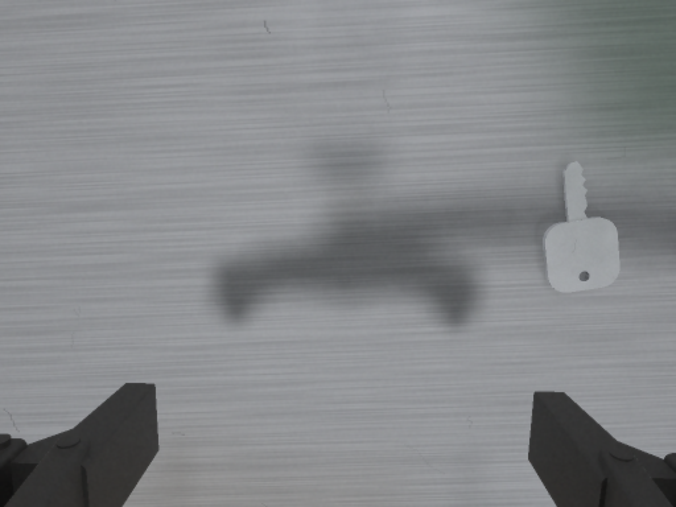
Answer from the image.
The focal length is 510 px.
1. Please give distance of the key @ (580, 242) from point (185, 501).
around 193mm
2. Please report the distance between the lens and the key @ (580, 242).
around 191mm
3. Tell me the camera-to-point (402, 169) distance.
around 190mm
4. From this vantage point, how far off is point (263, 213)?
around 194mm
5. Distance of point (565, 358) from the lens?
around 202mm
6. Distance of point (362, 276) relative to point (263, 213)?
around 46mm
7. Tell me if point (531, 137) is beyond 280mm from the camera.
nope
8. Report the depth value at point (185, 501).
around 216mm
